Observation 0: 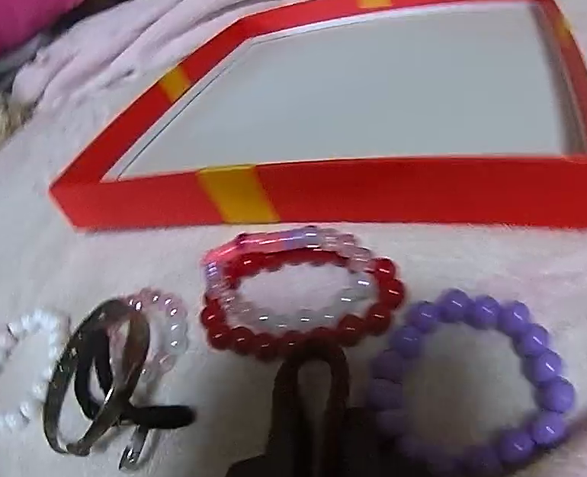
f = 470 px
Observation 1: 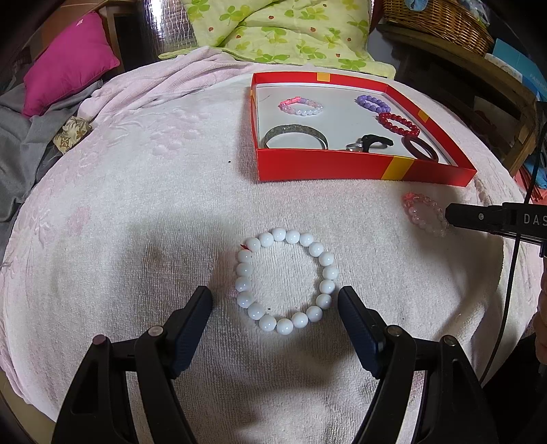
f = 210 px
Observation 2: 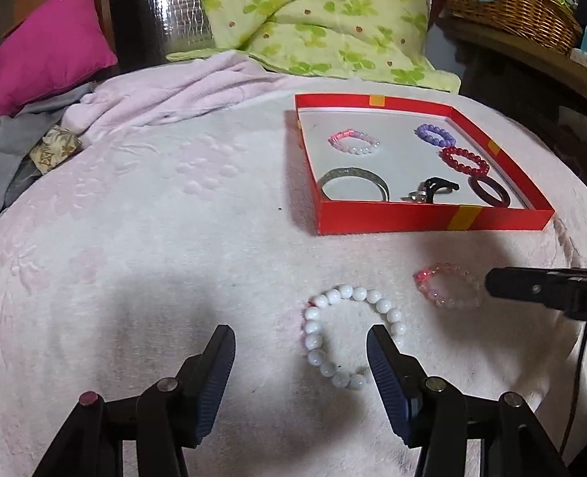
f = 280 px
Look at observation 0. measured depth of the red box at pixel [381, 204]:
7 in
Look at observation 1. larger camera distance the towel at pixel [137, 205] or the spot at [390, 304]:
the towel at pixel [137, 205]
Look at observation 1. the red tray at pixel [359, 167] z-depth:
6 in
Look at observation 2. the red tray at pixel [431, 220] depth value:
8 in
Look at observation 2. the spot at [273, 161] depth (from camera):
12 in
